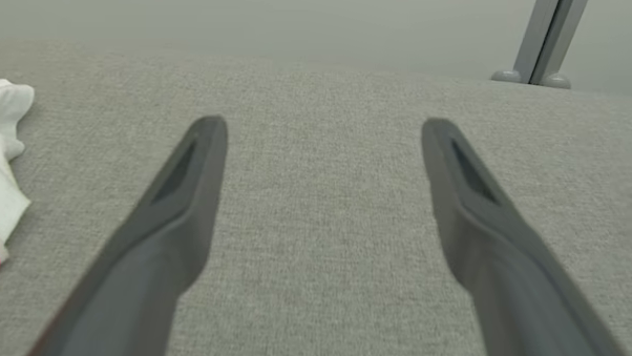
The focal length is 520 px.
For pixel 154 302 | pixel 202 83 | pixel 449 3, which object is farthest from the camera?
pixel 449 3

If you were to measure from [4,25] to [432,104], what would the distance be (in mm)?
629

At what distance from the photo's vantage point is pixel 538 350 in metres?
0.07

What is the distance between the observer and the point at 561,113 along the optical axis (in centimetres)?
35.0

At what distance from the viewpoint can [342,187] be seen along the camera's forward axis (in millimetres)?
260

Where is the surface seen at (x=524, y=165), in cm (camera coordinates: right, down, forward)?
(11.8, -0.6, 28.8)

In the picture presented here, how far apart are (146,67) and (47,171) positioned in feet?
0.40

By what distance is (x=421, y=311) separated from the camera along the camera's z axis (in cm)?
20.8

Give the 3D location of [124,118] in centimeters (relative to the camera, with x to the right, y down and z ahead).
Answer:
(-10.9, -3.4, 29.6)

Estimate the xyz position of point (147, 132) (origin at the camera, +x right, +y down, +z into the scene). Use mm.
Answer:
(-92, -25, 285)

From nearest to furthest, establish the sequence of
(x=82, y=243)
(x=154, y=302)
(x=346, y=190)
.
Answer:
(x=154, y=302), (x=82, y=243), (x=346, y=190)

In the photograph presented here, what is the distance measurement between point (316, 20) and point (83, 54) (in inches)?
13.70

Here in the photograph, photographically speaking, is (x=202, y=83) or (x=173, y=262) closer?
(x=173, y=262)

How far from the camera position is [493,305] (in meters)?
0.08

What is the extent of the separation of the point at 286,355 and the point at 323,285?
33 mm

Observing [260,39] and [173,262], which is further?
[260,39]

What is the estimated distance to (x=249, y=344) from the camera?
19.3 cm

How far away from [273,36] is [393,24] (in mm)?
160

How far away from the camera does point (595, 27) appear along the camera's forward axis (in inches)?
24.86

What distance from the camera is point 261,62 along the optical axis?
0.37 m

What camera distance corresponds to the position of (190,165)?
0.09 m

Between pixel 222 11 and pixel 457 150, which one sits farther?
pixel 222 11
